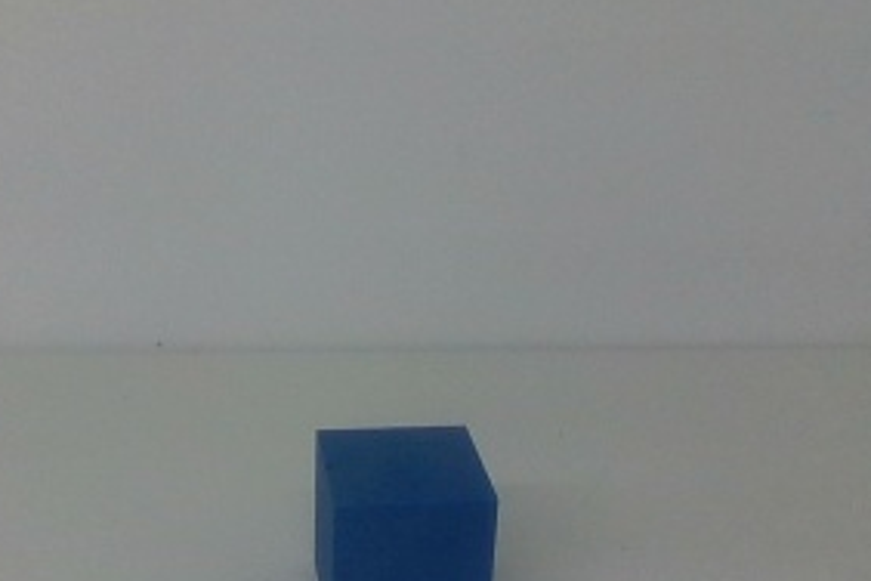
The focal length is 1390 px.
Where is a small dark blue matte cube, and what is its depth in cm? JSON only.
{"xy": [406, 499], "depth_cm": 41.2}
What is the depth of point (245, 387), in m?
0.615
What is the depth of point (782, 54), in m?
0.593
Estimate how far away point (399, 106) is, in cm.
60.1
